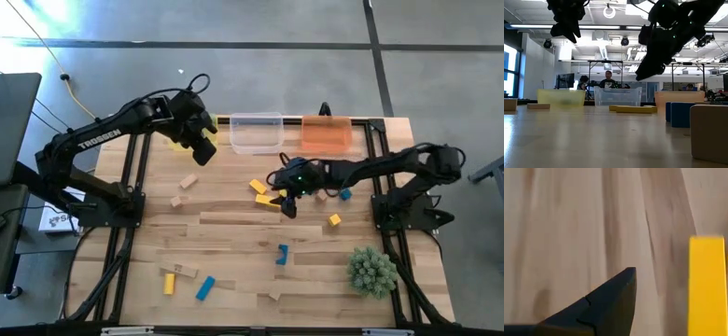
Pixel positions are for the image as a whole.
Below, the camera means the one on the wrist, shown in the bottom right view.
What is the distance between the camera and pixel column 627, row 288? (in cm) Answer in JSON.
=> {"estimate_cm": 9.0}
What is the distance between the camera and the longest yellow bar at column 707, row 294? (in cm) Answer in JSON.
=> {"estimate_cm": 16.8}
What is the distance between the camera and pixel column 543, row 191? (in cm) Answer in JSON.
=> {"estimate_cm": 28.7}
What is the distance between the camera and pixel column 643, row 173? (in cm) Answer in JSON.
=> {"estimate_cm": 24.6}
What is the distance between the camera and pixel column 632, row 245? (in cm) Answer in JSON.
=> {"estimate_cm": 22.1}
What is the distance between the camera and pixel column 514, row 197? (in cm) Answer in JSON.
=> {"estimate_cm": 30.0}
